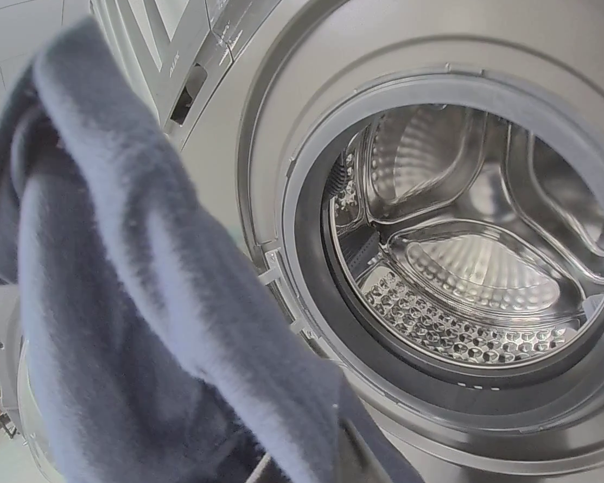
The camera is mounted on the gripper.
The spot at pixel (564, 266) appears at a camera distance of 13.4 inches.
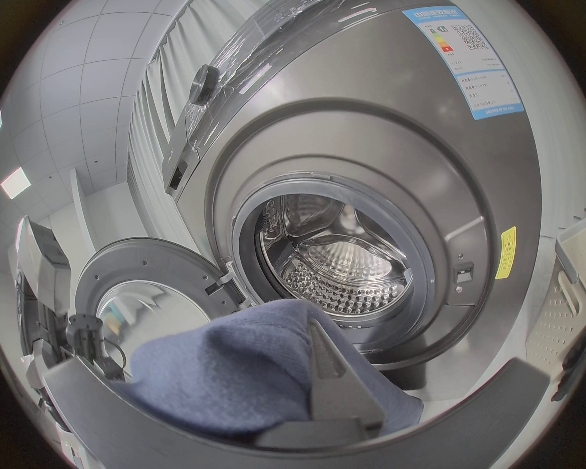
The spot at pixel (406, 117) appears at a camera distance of 3.5 inches.
